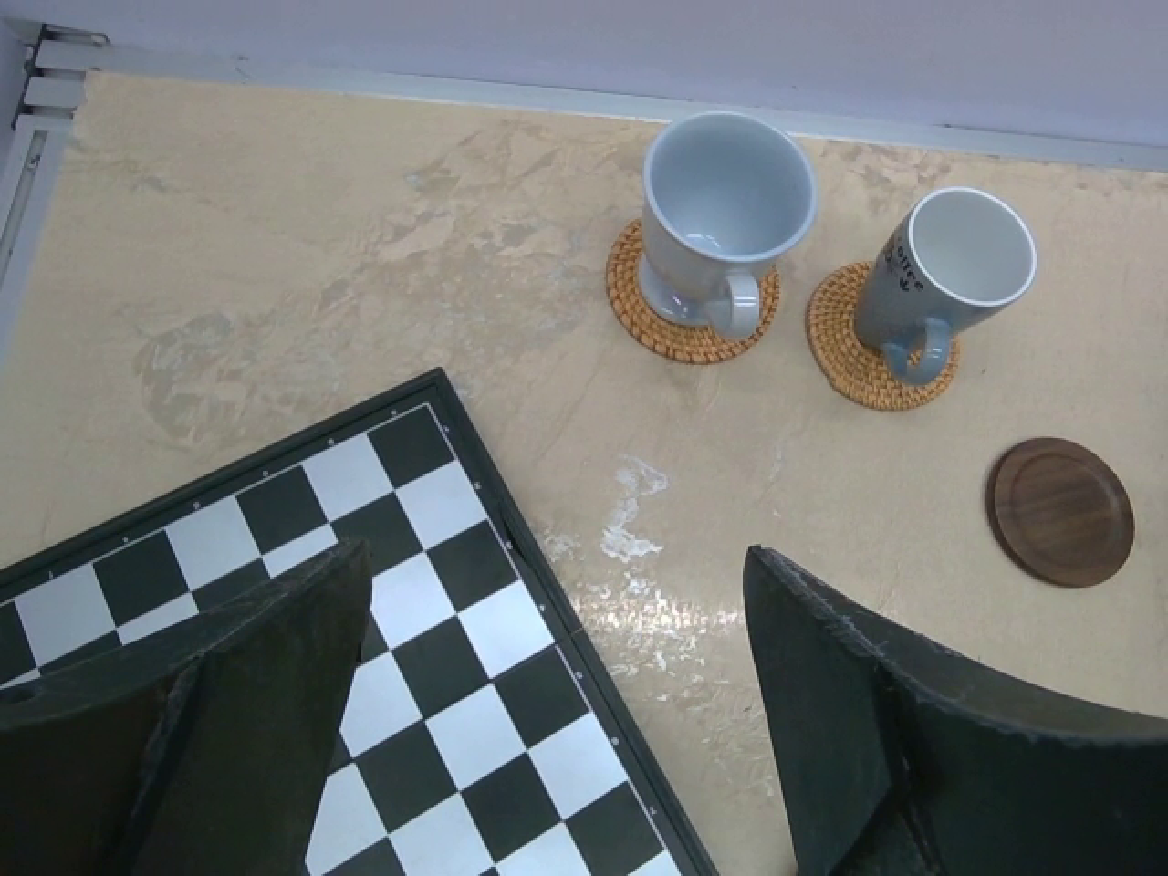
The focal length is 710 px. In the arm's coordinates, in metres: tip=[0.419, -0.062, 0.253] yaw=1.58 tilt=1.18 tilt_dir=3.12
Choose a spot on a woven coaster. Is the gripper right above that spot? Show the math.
Woven coaster: at (696, 345)
Spot straight below the gripper: (539, 635)
Gap right in the picture ≈ 0.090 m
Gap up in the picture ≈ 0.168 m
Picture right, in the arm's axes = (cos(yaw), sin(yaw)) = (cos(1.58), sin(1.58)) = (-0.009, 1.000)
Picture up, in the arm's axes = (-sin(yaw), cos(yaw)) = (-1.000, -0.009)
Move = gap right × picture right + gap up × picture up = 0.090 × (-0.009, 1.000) + 0.168 × (-1.000, -0.009) = (-0.169, 0.088) m
New position = tip + move = (0.419, -0.062) + (-0.169, 0.088) = (0.250, 0.026) m
Distance to move = √((-0.169)² + 0.088²) = 0.191 m
Lined up (within 0.02 m)? 0.191 ≥ 0.02, so no
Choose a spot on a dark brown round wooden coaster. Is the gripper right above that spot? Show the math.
Dark brown round wooden coaster: at (1055, 502)
Spot straight below the gripper: (539, 635)
Gap right in the picture ≈ 0.303 m
Gap up in the picture ≈ 0.076 m
Picture right, in the arm's axes = (cos(yaw), sin(yaw)) = (cos(1.58), sin(1.58)) = (-0.009, 1.000)
Picture up, in the arm's axes = (-sin(yaw), cos(yaw)) = (-1.000, -0.009)
Move = gap right × picture right + gap up × picture up = 0.303 × (-0.009, 1.000) + 0.076 × (-1.000, -0.009) = (-0.079, 0.302) m
New position = tip + move = (0.419, -0.062) + (-0.079, 0.302) = (0.340, 0.240) m
Distance to move = √((-0.079)² + 0.302²) = 0.312 m
Lined up (within 0.02 m)? 0.312 ≥ 0.02, so no
